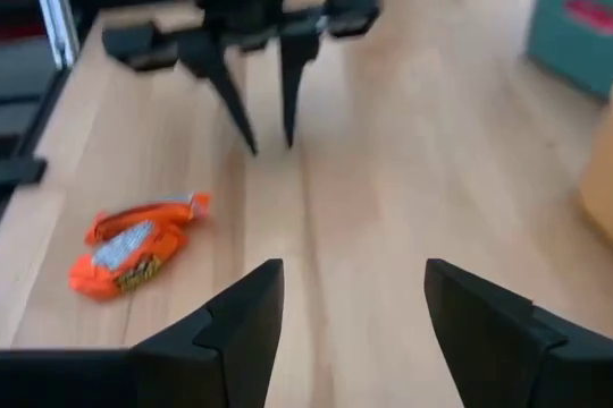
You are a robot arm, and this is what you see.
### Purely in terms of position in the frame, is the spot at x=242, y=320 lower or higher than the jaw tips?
The spot at x=242, y=320 is lower in the frame.

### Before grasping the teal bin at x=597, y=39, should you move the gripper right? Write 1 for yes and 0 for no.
1

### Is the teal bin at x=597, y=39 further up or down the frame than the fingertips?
The teal bin at x=597, y=39 is further up in the frame.

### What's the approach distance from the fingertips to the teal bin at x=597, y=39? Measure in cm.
In the pointing direction, the distance still to close between the jaws and the teal bin at x=597, y=39 is 20.4 centimetres.

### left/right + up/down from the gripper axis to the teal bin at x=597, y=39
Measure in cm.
The sideways and vertical offset from the gripper's axis to the teal bin at x=597, y=39 is 19.6 centimetres to the right and 7.7 centimetres up.

